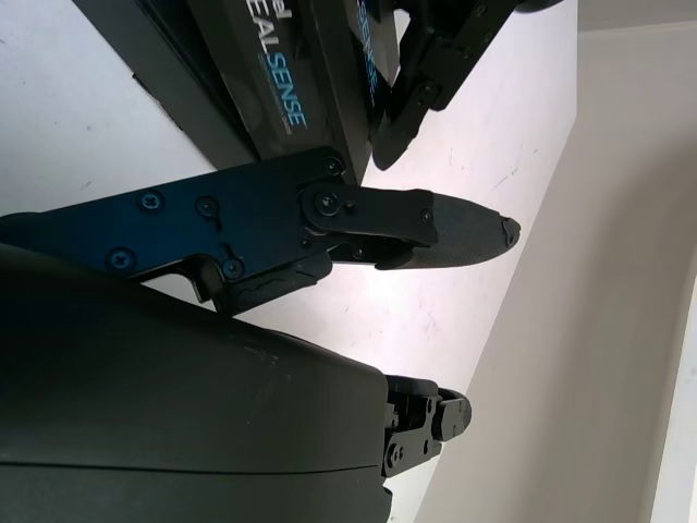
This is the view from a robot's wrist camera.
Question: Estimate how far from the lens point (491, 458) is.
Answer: I'd estimate 74.2 cm.

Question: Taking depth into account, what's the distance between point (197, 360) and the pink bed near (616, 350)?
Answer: I don't see any pink bed in this image.

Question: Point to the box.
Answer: (283, 87)

